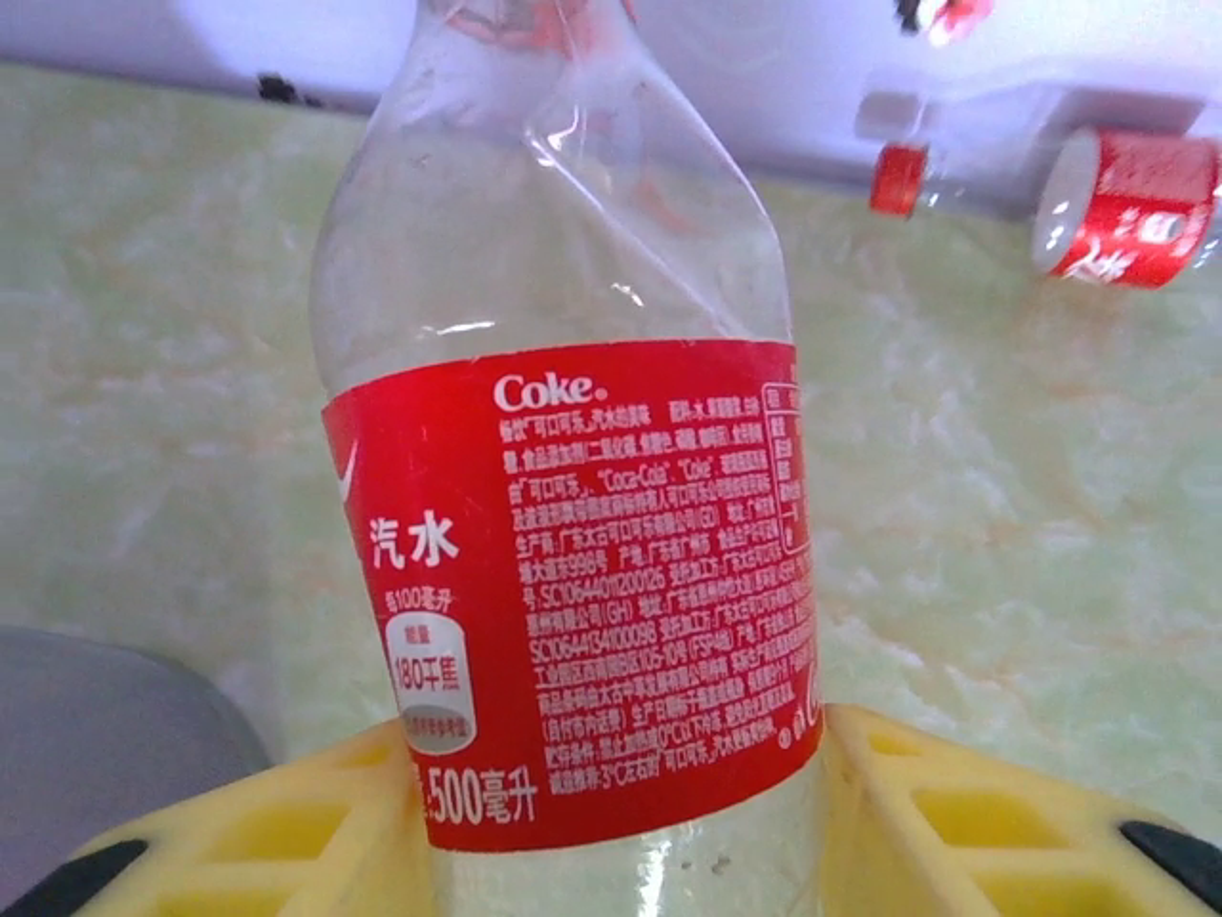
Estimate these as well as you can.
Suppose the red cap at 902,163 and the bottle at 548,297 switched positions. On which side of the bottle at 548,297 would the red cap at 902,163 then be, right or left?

left

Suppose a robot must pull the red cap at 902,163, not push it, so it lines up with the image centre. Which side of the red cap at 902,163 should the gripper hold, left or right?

left

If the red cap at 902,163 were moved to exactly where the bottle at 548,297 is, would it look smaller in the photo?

no

